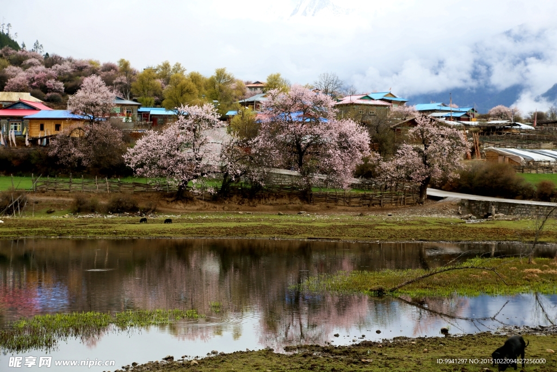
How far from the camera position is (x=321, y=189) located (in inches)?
2354

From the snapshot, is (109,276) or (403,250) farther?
(403,250)

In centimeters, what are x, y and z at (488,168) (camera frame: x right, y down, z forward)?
(2272, -195, 6184)

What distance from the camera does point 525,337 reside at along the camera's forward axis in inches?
650

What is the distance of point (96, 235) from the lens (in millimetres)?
37281

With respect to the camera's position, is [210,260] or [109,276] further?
[210,260]

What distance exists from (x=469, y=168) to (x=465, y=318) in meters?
48.5

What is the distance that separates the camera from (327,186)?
57312 mm

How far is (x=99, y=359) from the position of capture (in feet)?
48.5

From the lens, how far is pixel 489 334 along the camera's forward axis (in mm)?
17062

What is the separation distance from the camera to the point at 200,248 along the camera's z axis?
3353cm

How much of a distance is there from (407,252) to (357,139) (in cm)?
2477

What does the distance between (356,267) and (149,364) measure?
1552 cm

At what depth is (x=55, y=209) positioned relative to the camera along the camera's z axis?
46938 mm

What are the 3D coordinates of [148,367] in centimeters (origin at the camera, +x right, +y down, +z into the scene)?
(-316, 440, 1384)

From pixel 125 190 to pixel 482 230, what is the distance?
104 feet

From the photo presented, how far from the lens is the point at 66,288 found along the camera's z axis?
888 inches

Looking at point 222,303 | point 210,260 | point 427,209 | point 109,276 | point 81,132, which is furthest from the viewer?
point 81,132

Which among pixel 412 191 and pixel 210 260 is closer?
pixel 210 260

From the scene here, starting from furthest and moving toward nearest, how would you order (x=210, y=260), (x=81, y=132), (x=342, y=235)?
(x=81, y=132) > (x=342, y=235) > (x=210, y=260)

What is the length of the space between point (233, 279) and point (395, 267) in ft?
27.0

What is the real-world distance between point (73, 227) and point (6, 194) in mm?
10069

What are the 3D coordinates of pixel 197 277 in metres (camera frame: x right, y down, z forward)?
(-3.60, 4.05, 25.28)
